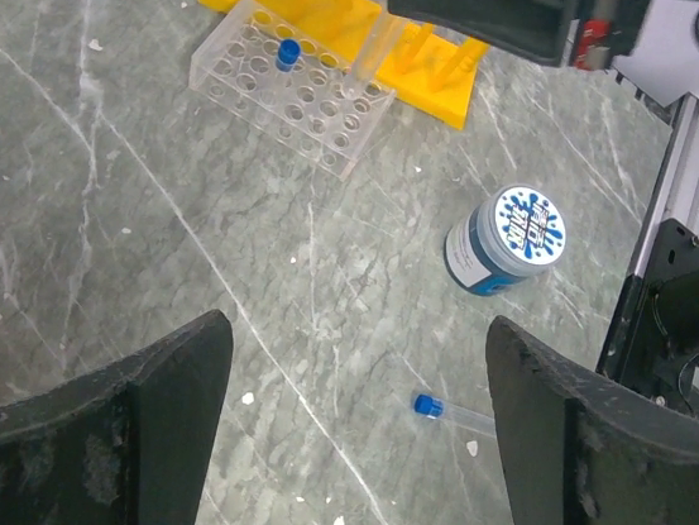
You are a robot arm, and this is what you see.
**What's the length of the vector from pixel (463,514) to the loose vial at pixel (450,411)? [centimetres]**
Estimated: 6.7 cm.

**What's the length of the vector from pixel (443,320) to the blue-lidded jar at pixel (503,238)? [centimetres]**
Estimated: 8.1 cm.

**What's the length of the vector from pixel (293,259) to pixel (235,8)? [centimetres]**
Estimated: 18.6 cm.

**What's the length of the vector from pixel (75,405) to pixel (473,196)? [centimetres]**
Estimated: 40.1 cm.

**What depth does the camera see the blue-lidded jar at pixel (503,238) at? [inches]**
It's 14.2 in away.

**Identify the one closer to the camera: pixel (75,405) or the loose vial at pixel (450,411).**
The nearer one is pixel (75,405).

